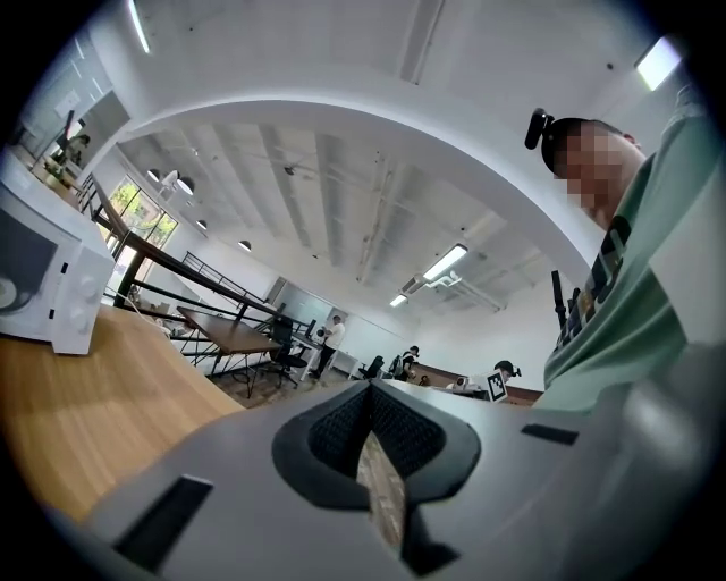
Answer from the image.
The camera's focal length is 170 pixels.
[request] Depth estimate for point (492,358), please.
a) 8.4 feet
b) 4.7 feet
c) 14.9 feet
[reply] a
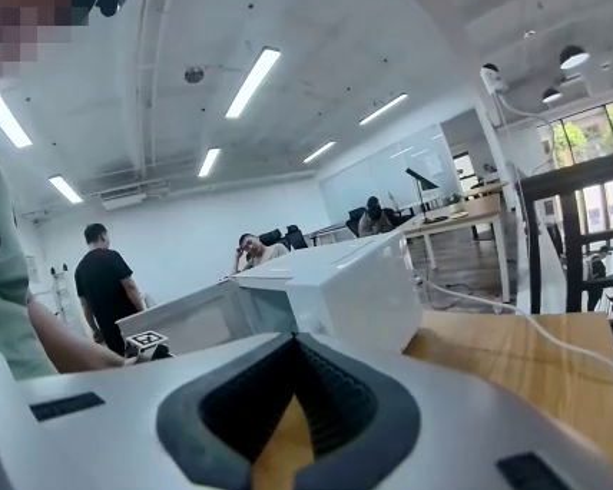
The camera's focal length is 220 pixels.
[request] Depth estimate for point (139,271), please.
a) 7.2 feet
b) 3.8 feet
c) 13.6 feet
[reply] c
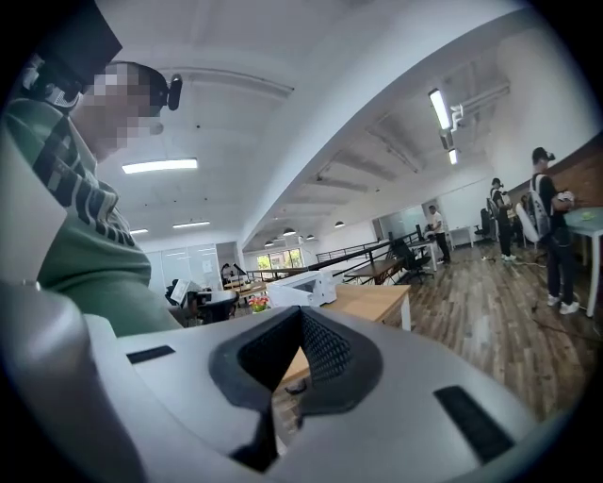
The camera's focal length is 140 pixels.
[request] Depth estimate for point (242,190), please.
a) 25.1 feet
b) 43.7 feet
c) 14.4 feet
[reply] c
